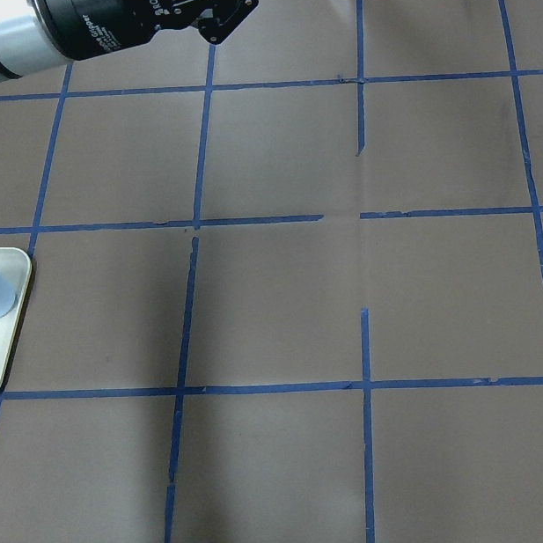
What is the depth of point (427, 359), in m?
0.80
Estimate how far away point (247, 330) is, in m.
0.83
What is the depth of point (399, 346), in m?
0.80
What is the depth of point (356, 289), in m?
0.84
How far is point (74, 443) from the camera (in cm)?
77.4
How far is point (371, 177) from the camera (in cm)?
90.7
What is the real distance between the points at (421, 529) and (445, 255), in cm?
34.4
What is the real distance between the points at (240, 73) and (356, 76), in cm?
18.9
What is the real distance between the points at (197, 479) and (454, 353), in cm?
35.5
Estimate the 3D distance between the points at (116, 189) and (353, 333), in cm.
42.2
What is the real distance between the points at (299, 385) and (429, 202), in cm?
31.4
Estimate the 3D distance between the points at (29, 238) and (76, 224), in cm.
7.0
